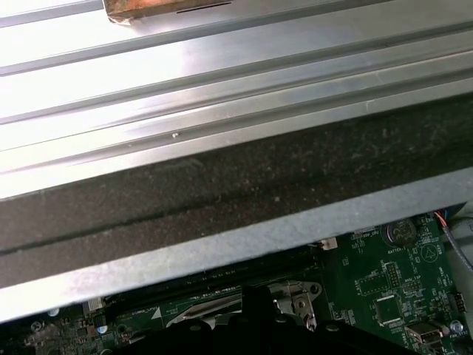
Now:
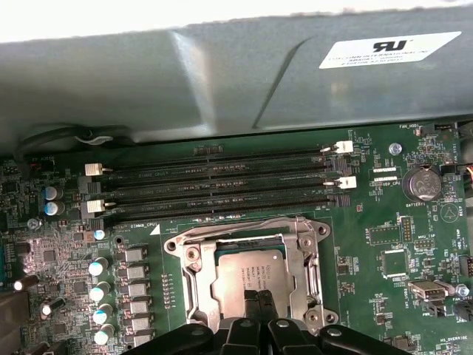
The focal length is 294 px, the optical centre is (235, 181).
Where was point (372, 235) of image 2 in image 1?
[362, 286]
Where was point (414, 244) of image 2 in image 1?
[402, 288]
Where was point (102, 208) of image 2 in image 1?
[103, 304]
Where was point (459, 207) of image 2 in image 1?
[437, 246]
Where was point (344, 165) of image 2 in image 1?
hidden
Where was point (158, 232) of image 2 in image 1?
[159, 315]
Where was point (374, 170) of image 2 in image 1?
hidden
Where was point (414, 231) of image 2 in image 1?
[400, 276]
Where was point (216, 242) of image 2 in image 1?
[216, 317]
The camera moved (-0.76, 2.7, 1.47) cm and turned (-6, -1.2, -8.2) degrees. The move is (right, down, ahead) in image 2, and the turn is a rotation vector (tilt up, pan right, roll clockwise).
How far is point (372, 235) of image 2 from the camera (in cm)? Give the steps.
In image 1: (362, 286)
Lens distortion: small
With the camera's turn undone = (362, 286) rotated by (6, 1.2, 8.2) degrees = (351, 270)
Disparity in y = 270 - 235 = 35 px
Pixels from centre = 270 - 181 = 89 px
Depth = (focal length * move down - pixels from centre * move ahead) / disparity = (294 * 2.7 - 89 * 1.47) / 35 = (793.8 - 130.83) / 35 = 662.97 / 35 = 18.9 cm
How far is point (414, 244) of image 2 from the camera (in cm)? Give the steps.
In image 1: (402, 288)
Lens distortion: small
With the camera's turn undone = (402, 288) rotated by (6, 1.2, 8.2) degrees = (390, 278)
Disparity in y = 278 - 244 = 34 px
Pixels from centre = 278 - 181 = 97 px
Depth = (focal length * move down - pixels from centre * move ahead) / disparity = (294 * 2.7 - 97 * 1.47) / 34 = (793.8 - 142.59) / 34 = 651.21 / 34 = 19.2 cm
